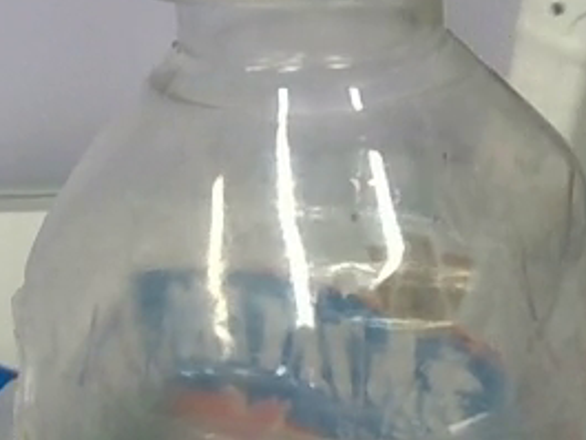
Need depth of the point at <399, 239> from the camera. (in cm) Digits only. 8.0
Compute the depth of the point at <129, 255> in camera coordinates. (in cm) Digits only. 8.4
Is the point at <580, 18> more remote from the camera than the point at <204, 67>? Yep.
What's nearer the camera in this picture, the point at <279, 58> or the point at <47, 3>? point at <279, 58>
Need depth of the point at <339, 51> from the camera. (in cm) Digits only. 8.3
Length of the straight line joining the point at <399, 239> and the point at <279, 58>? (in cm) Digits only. 1.8
